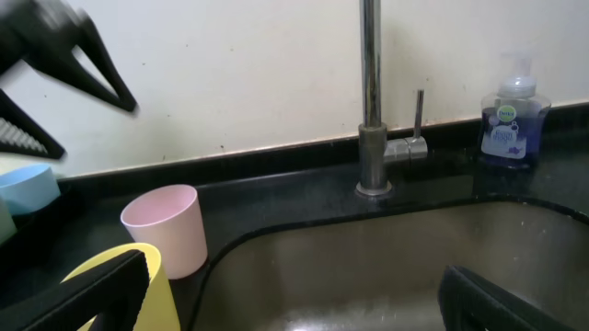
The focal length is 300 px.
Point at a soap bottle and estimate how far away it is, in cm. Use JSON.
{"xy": [516, 108], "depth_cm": 41.2}
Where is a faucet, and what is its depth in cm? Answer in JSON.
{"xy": [381, 152], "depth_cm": 40.2}
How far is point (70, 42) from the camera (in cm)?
22.0
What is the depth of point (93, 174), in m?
0.506
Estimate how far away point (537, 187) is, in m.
0.389
